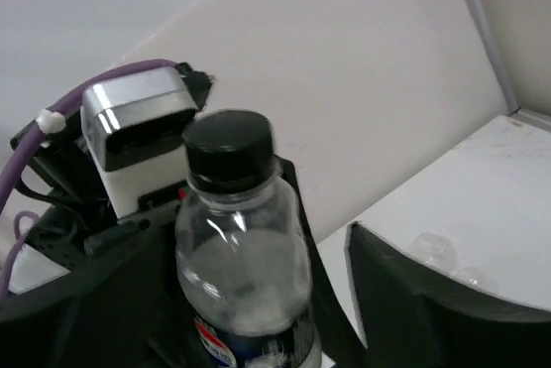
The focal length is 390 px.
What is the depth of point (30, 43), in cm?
65.3
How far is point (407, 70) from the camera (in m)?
0.791
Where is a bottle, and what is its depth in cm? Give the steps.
Pixel: (244, 274)
Edges: (179, 278), (308, 253)
Span in the image = √((308 − 179)² + (278 − 253)²) = 131 px
True span ≈ 5.2 cm
Distance from the camera = focal length × true span ÷ span in the image = 390 × 5.2 ÷ 131 = 15.5 cm
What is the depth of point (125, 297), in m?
0.112
